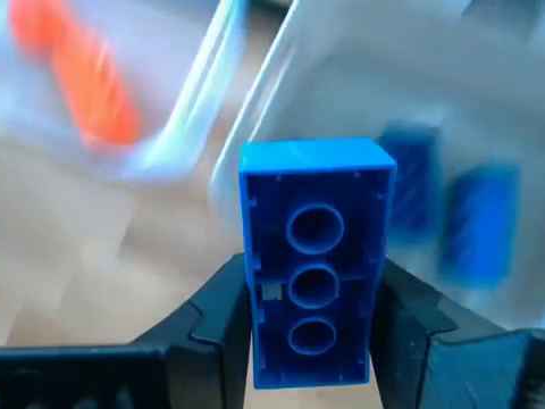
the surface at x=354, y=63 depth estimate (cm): 24
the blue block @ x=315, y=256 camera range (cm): 8
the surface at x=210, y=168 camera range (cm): 25
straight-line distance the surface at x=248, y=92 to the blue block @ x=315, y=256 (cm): 20
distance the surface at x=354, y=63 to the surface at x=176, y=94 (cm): 12
